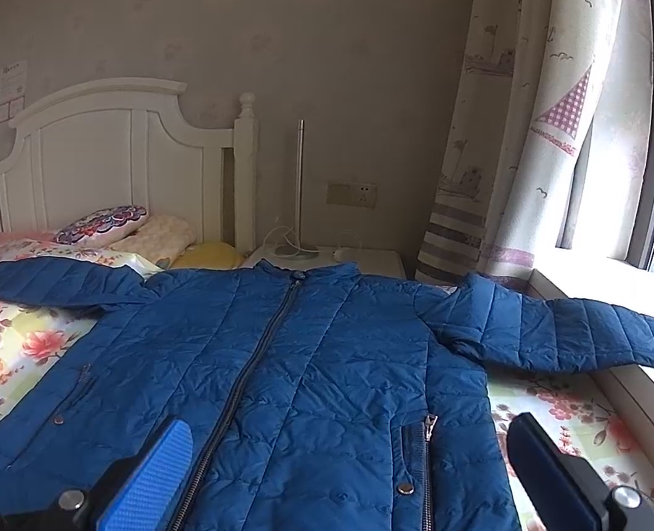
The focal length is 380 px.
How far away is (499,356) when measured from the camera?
42.0cm

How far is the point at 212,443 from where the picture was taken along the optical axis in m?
0.30

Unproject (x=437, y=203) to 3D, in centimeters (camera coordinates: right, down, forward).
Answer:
(34.4, -20.2, 117.0)

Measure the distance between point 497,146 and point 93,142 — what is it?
1.55 m

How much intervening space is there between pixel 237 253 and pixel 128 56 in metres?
1.02

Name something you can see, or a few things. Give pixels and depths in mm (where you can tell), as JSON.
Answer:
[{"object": "nightstand", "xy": [327, 261]}, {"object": "curtain", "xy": [525, 122], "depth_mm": 684}]

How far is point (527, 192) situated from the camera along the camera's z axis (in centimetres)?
68.5

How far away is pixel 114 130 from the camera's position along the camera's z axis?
1364mm

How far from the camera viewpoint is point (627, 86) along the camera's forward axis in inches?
30.33

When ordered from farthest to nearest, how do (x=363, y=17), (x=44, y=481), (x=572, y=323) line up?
(x=363, y=17)
(x=572, y=323)
(x=44, y=481)

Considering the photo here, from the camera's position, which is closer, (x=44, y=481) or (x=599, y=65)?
(x=44, y=481)

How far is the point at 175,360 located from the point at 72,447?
16.8cm

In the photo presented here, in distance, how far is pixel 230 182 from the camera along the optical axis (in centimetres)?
142.6

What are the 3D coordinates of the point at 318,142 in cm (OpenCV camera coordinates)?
(-3.5, -46.2, 139.4)

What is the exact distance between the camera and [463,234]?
1106mm

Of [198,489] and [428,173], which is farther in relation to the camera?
[428,173]

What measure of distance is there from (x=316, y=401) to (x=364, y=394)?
5.1cm

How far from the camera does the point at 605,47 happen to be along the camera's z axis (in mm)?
559
